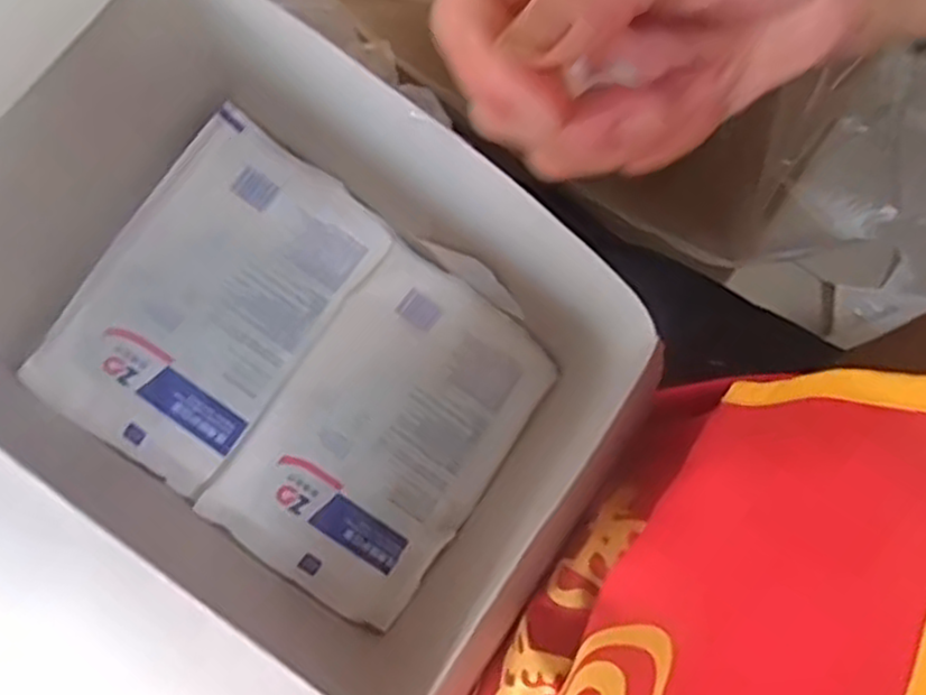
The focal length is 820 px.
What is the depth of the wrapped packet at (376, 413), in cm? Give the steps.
Endpoints: (485, 301), (284, 577)
Actual span ≈ 19.8 cm
Apparent span = √((485 - 284)² + (577 - 301)²) = 341 px
Depth = focal length · actual span / apparent span = 820 · 19.8 / 341 = 47.6 cm
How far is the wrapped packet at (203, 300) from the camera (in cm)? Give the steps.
Endpoints: (315, 168), (105, 442)
Actual span ≈ 19.7 cm
Apparent span = √((315 - 105)² + (442 - 168)²) = 345 px
Depth = focal length · actual span / apparent span = 820 · 19.7 / 345 = 46.8 cm
